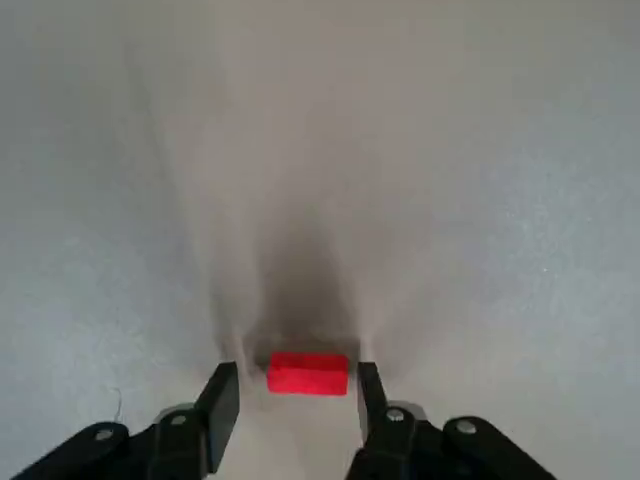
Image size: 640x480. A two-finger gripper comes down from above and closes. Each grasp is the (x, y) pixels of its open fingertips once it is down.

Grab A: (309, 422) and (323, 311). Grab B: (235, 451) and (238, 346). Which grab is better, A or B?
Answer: A

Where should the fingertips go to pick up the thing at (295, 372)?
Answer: [[307, 403], [308, 332]]

